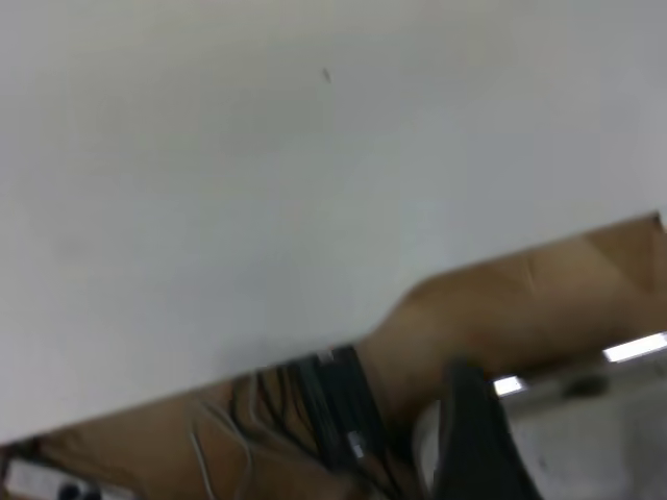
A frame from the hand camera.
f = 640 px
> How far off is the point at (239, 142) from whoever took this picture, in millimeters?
388 mm.
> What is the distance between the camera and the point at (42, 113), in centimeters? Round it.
38 cm.
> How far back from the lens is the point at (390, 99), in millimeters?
395 mm.
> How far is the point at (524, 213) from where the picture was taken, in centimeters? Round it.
39 cm.
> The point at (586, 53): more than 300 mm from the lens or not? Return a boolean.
True
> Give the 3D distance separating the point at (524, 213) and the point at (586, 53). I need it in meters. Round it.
0.11 m.
